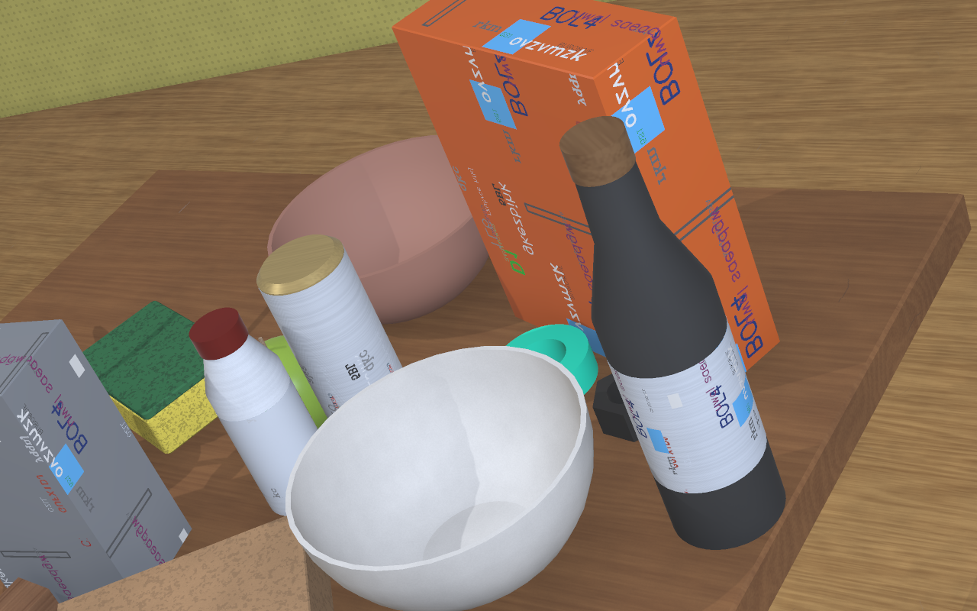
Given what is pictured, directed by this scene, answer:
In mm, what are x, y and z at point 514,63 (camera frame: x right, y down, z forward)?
(13, -125, 861)

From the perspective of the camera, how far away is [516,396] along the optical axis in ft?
3.016

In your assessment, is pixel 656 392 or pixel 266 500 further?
pixel 266 500

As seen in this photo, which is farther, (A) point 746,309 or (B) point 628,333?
(A) point 746,309

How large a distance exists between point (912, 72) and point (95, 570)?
7.168 ft

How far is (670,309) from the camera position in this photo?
756 mm

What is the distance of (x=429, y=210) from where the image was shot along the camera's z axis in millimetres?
1160

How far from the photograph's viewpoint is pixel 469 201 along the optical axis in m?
1.006

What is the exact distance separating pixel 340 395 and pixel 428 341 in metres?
0.124

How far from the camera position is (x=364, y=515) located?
913 millimetres

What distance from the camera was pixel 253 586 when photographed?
2.879 ft

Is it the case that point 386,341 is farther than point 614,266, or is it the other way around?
point 386,341

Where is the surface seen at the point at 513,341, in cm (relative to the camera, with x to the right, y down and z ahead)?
(1.5, 2.2, 100.6)

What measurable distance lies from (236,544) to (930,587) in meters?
1.238

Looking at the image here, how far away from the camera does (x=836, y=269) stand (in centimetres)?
98.4

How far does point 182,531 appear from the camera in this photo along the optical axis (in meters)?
0.992

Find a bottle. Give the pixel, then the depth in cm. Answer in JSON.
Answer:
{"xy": [253, 401], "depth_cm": 93.0}

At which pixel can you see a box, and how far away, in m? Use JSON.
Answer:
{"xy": [517, 121], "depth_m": 0.898}

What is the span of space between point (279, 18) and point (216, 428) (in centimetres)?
275.0
